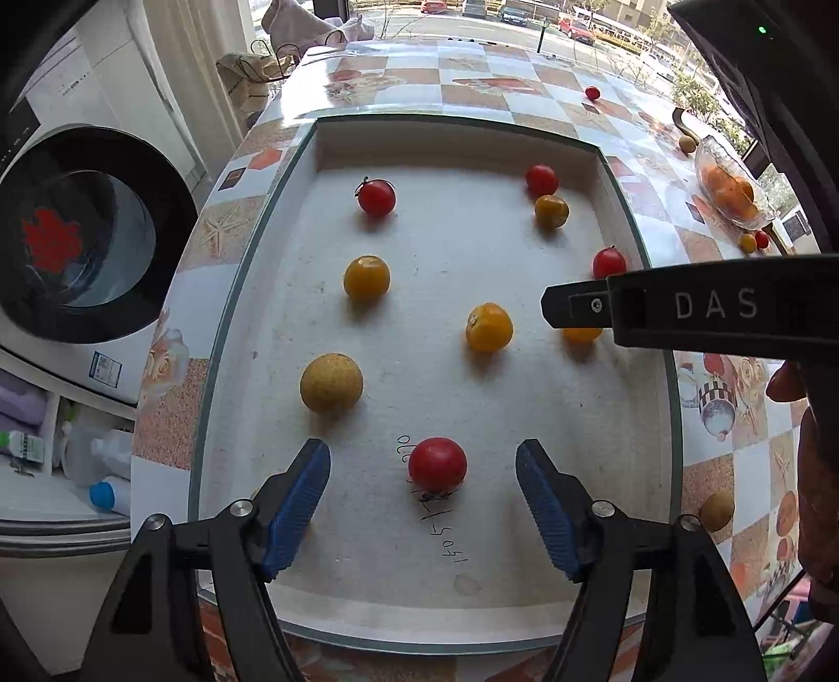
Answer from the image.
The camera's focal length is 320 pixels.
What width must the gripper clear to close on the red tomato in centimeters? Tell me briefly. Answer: Probably around 2 cm.
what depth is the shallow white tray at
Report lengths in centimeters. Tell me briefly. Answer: About 19 cm from the camera.
